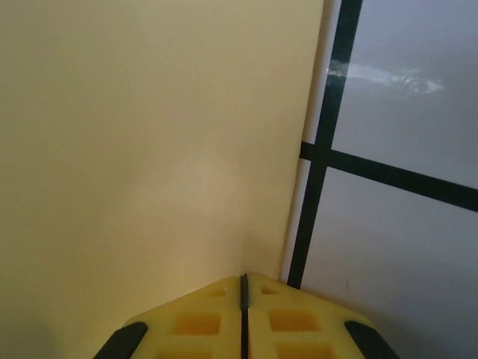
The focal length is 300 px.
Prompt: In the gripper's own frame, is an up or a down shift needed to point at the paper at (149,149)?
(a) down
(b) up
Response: (b) up

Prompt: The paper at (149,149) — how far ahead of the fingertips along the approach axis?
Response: 0.7 in

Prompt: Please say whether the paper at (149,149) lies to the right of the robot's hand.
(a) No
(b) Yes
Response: (a) No

